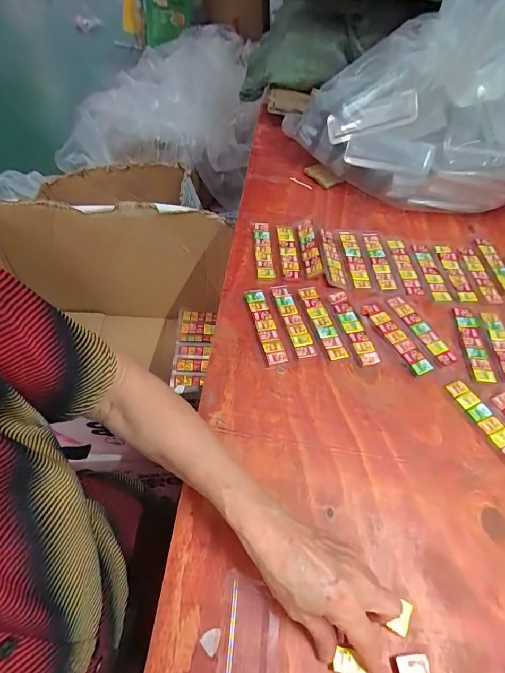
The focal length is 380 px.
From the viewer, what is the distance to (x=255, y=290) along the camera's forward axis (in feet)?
1.741

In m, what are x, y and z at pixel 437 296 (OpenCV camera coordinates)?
(0.267, -0.058, 0.560)

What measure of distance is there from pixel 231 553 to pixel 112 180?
123.9 cm

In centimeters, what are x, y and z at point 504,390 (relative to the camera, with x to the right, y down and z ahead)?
(30.6, 6.6, 46.7)

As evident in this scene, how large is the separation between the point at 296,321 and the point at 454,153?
38.3 centimetres

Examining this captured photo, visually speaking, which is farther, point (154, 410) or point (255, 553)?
point (154, 410)

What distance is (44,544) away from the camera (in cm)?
25.8

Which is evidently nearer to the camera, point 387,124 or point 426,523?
point 426,523

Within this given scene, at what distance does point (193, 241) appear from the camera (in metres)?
0.790

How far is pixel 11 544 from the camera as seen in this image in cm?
23.2

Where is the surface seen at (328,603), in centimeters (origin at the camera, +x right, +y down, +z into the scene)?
(5.5, 19.4, 26.9)

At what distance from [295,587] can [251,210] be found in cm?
57.2

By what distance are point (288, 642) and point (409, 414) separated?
261mm

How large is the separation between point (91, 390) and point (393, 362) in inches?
14.01

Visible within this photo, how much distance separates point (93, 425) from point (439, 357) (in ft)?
1.726

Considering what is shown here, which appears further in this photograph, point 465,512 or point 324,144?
point 324,144

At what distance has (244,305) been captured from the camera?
0.521 metres

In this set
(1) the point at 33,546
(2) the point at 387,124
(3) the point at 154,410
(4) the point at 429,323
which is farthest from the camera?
(2) the point at 387,124

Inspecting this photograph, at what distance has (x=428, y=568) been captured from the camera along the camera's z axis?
345 millimetres

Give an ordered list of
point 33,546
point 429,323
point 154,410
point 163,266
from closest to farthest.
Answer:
point 33,546
point 154,410
point 429,323
point 163,266

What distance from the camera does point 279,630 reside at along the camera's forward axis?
1.013 feet

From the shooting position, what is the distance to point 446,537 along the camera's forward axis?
36.5 centimetres

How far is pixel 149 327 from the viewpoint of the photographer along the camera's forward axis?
979mm
